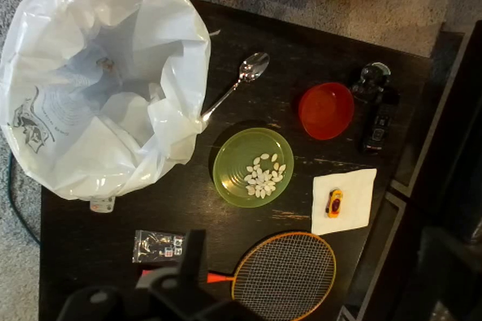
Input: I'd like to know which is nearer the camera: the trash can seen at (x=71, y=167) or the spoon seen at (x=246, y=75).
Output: trash can
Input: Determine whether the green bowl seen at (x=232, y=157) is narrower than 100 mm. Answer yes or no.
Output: No.
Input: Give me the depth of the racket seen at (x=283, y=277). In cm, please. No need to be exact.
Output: 105
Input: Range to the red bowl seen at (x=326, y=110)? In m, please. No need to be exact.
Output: 0.86
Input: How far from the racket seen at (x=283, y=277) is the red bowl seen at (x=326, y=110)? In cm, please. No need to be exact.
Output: 45
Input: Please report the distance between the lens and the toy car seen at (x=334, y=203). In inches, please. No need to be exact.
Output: 39
